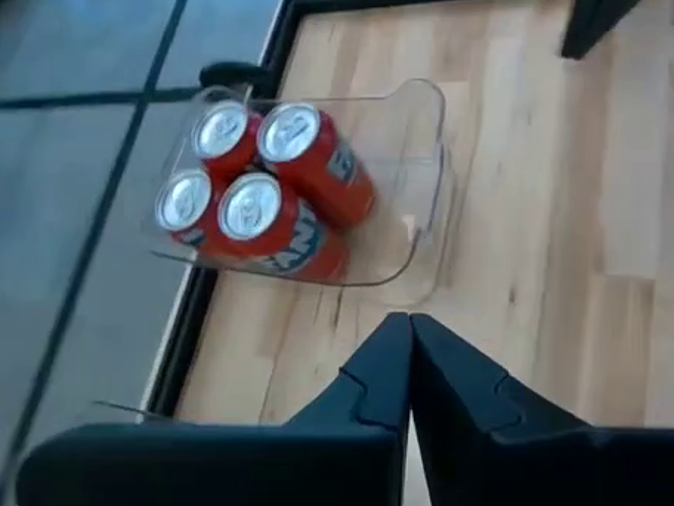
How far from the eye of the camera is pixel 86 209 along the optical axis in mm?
2013

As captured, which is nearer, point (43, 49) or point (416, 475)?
point (416, 475)

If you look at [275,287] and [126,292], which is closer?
[275,287]

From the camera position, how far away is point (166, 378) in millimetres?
480

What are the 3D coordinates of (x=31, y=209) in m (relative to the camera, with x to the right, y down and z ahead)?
(-1.334, -0.191, 2.165)

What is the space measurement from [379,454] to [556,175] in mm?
426

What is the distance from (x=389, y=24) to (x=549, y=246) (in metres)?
0.318

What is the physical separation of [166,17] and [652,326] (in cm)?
246.6

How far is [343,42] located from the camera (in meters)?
0.558

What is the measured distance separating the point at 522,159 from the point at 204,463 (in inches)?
17.32

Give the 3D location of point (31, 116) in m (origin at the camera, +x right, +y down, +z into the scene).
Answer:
(-1.493, -0.670, 2.420)

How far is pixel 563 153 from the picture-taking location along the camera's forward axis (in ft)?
1.350

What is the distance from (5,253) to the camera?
2129 millimetres

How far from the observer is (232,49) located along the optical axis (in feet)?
6.570

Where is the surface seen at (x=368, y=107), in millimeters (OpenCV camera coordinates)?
(35, -156, 514)

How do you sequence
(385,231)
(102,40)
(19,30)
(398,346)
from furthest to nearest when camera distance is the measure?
1. (19,30)
2. (102,40)
3. (385,231)
4. (398,346)

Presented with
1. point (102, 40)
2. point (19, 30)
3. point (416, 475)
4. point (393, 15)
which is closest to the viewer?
point (416, 475)

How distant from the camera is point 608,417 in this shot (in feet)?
1.097

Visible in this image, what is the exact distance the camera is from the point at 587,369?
350mm

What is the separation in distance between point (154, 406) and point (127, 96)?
2.034 m

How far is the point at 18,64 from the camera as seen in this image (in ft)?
8.672

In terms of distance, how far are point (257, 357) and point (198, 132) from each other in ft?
0.701
